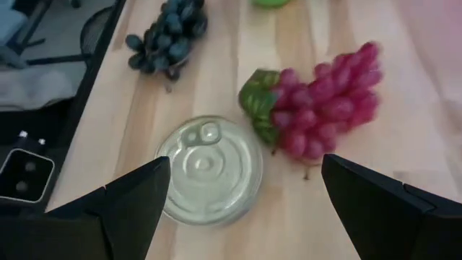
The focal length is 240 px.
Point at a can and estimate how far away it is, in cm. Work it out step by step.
Position in the image: (209, 170)
Edges: (203, 116), (218, 224)
Apparent span = √((218 − 203)² + (224 − 116)²) = 109 px
Real span ≈ 8.5 cm
Distance = focal length × real span ÷ apparent span = 240 × 8.5 ÷ 109 = 18.7 cm
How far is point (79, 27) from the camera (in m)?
1.820
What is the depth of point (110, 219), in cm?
6.1
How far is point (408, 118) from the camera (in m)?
0.207
